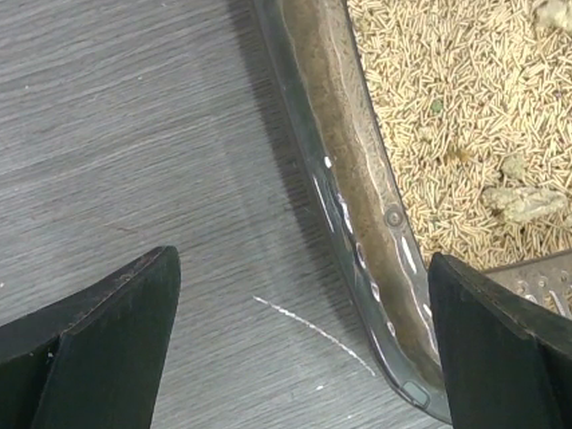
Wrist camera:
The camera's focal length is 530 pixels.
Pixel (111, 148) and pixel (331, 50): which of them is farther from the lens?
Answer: pixel (111, 148)
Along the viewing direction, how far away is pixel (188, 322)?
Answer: approx. 279 mm
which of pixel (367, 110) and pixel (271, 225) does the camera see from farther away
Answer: pixel (271, 225)
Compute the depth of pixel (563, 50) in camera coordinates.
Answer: approx. 283 mm
